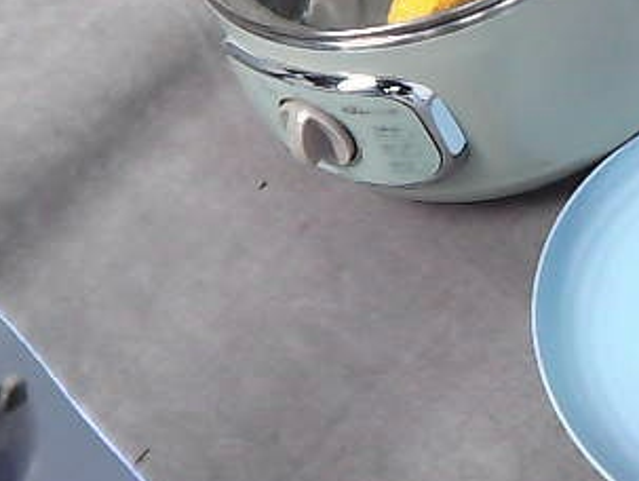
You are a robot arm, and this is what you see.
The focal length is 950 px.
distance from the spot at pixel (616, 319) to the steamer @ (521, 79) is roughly 4 inches
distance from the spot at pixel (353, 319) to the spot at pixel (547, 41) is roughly 7 inches
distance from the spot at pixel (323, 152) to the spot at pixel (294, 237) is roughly 3 inches
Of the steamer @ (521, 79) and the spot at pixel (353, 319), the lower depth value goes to the steamer @ (521, 79).
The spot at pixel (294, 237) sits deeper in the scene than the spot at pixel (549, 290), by 4 inches.
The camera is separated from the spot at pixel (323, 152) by 17 inches.
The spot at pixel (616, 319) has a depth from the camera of 16 inches.
